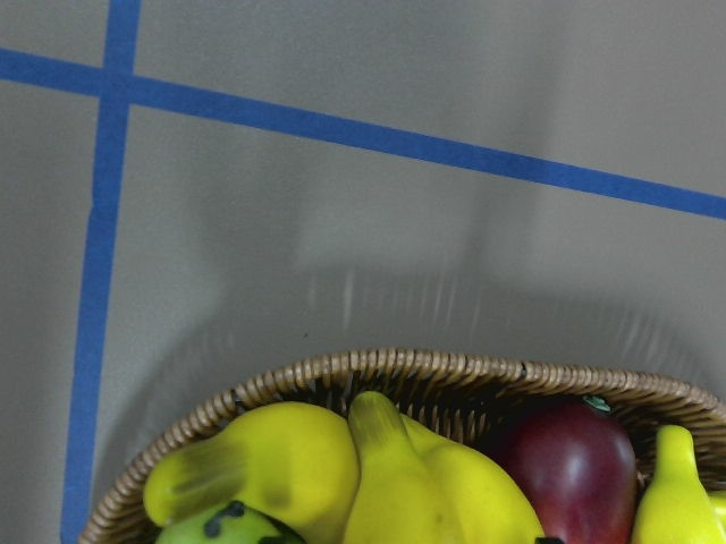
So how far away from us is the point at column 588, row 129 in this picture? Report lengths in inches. 9 inches
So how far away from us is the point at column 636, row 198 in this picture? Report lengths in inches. 9 inches
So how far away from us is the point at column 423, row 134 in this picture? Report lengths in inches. 8 inches
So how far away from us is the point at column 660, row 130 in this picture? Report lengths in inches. 9 inches
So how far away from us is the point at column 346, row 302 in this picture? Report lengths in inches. 9 inches
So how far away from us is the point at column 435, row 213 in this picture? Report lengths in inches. 9 inches
